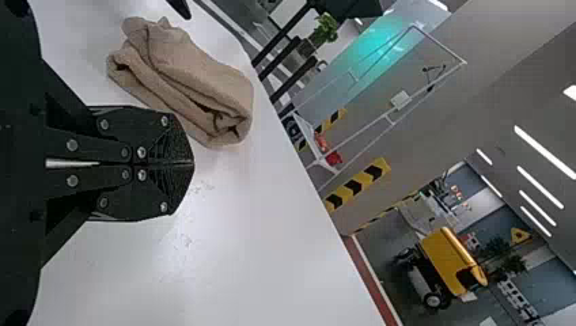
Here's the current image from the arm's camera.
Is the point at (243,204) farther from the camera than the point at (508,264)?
Nope.

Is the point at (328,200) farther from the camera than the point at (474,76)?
Yep.

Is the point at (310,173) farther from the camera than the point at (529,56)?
Yep.

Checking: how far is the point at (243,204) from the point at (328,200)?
2.03 m.

